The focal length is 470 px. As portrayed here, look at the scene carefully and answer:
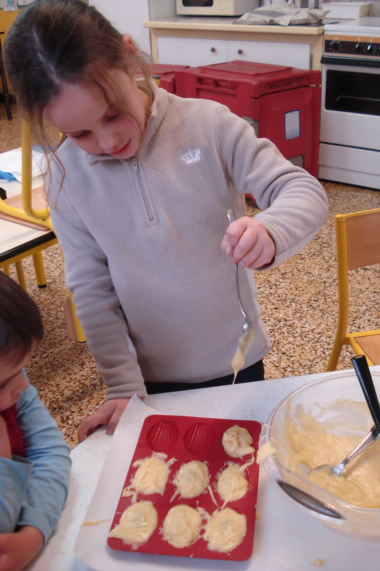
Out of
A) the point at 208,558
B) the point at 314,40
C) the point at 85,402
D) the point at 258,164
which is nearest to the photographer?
the point at 208,558

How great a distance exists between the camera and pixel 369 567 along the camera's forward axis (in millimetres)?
538

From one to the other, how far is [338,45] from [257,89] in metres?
0.53

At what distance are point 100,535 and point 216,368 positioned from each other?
1.52ft

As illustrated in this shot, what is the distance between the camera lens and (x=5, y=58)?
72cm

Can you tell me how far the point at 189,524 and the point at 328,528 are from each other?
17cm

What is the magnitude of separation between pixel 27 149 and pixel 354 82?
2.25 metres

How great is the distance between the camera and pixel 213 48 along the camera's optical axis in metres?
3.26

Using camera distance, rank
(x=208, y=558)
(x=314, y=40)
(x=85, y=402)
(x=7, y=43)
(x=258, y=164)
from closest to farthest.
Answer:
(x=208, y=558) < (x=7, y=43) < (x=258, y=164) < (x=85, y=402) < (x=314, y=40)

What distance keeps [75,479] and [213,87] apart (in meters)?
2.72

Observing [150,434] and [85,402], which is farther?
[85,402]

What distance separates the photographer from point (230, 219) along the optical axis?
2.59ft

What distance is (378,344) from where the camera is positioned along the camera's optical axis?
128 centimetres

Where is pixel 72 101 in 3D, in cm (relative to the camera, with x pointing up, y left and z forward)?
(27, 17, 67)

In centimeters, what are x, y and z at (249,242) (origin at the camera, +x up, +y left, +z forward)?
(6, -9, 67)

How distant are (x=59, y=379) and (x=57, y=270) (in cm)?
88

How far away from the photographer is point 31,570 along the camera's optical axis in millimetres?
581

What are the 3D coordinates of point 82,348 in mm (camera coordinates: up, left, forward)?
(-283, 480, 2094)

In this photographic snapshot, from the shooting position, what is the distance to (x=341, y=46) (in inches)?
106

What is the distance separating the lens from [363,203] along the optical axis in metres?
2.91

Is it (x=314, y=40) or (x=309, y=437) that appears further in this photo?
(x=314, y=40)

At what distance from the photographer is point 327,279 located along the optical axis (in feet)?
7.59

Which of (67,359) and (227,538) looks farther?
(67,359)
